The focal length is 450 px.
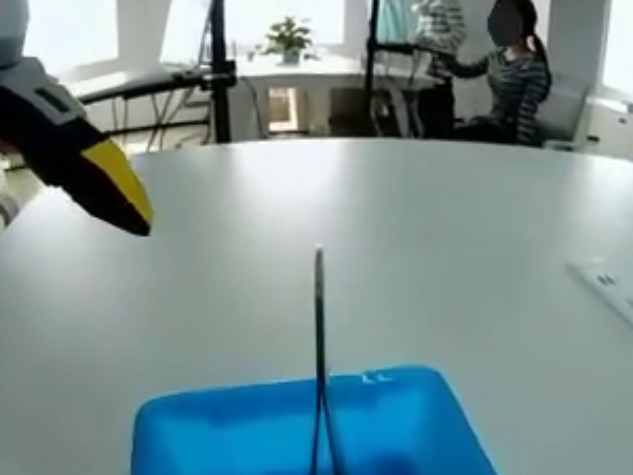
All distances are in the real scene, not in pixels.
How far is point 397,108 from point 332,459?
7.335 feet

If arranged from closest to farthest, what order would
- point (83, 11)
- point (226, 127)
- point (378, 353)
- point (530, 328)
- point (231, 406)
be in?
point (231, 406), point (378, 353), point (530, 328), point (226, 127), point (83, 11)

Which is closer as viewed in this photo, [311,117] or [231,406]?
[231,406]

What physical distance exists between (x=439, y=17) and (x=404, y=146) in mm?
1432

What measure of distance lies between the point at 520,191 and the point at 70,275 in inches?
21.04

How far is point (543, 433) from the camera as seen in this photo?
0.651 ft

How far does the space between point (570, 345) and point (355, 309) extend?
155mm

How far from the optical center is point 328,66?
2473 mm

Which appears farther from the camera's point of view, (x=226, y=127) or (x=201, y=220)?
(x=226, y=127)

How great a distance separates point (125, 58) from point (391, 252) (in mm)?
4198

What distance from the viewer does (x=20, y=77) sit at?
181 millimetres

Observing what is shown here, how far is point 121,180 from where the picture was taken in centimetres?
17.8

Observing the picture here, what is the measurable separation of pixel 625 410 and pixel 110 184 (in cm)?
30.4

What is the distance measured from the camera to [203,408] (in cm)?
15.5

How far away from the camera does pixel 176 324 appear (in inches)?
11.13

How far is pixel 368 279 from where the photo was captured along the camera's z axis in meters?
0.34

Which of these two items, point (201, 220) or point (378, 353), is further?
point (201, 220)

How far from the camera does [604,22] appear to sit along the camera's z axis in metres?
3.29

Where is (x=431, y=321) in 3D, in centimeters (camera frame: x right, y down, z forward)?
(7.8, 5.6, 28.9)

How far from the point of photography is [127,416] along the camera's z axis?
8.14 inches

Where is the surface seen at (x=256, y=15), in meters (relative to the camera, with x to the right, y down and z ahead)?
(-0.529, -1.969, 3.563)

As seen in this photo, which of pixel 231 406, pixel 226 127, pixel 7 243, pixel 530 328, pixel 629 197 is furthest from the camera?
pixel 226 127

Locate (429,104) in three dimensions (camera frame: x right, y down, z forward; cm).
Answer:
(59.2, -73.1, 227.9)
